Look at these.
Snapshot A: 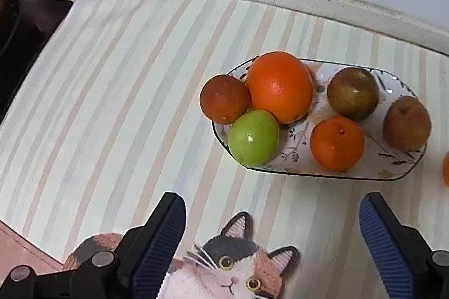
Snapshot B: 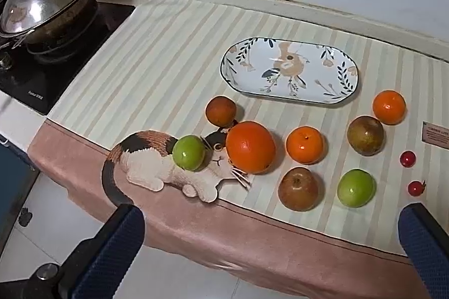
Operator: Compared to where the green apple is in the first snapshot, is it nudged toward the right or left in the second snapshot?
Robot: right
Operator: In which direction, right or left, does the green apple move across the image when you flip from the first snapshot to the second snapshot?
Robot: right
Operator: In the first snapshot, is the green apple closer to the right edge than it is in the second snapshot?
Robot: no
